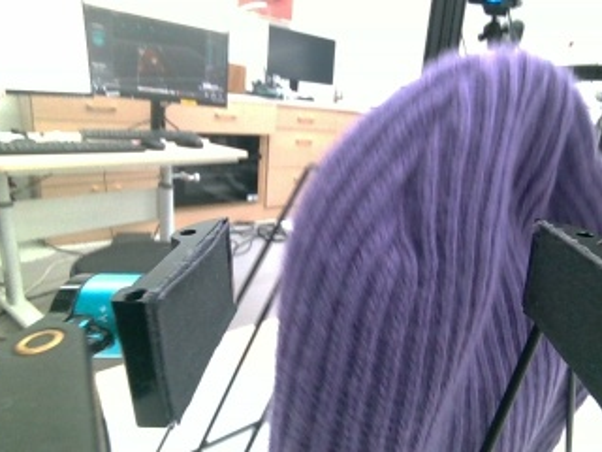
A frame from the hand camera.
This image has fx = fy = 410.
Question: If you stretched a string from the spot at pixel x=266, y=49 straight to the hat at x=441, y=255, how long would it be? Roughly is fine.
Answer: Roughly 3.3 meters in a straight line.

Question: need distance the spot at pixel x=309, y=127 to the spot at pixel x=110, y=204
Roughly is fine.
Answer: They're about 1.6 meters apart.

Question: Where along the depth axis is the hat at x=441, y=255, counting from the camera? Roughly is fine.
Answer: 0.1 meters.

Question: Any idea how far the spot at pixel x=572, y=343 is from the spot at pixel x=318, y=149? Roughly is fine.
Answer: The distance is about 3.1 meters.

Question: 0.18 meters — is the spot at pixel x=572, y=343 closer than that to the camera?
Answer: Yes

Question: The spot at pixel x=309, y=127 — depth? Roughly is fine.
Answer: The camera is 3.0 meters from the spot at pixel x=309, y=127.

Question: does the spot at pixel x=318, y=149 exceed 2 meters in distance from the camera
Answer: Yes

